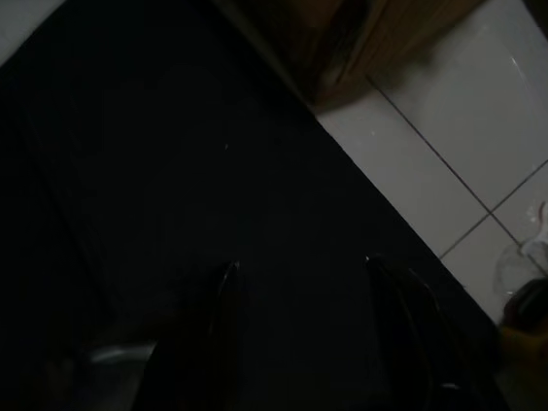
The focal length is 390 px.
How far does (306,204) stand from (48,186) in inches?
16.66

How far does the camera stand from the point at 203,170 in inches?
24.77

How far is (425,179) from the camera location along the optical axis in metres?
0.634

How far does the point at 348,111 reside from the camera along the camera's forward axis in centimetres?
63.8

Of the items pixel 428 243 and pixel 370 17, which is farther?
pixel 428 243

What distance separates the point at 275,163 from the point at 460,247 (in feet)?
1.058

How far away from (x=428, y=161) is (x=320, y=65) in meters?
0.252

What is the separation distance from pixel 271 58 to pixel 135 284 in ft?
1.397

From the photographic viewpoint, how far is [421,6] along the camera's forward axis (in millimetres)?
445

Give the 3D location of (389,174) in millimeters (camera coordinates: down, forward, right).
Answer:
(-50, 634, 187)

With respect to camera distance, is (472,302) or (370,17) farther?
(472,302)

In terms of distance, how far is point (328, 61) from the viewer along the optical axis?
1.623 feet

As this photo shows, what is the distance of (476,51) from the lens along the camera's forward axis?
2.090ft

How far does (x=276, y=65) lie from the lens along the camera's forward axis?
638 millimetres

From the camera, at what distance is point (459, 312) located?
0.615 metres

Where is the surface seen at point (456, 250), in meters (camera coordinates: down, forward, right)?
(0.071, 0.626, 0.290)

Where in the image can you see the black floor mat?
(200, 140)
